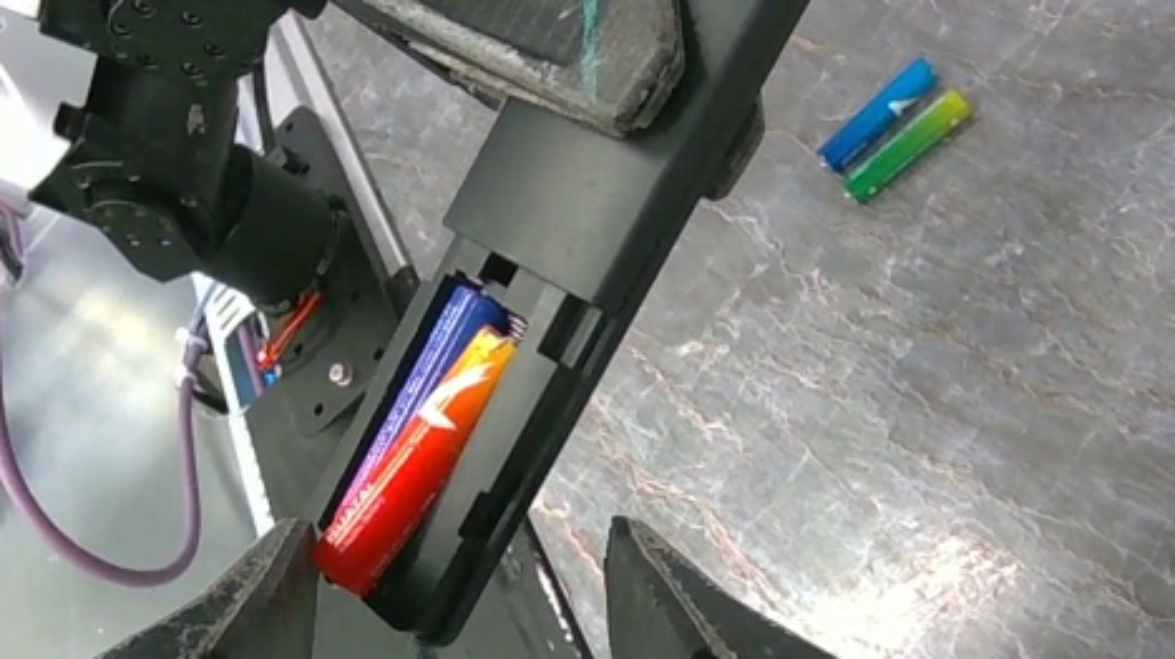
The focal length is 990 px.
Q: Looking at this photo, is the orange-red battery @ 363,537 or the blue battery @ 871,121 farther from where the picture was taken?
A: blue battery
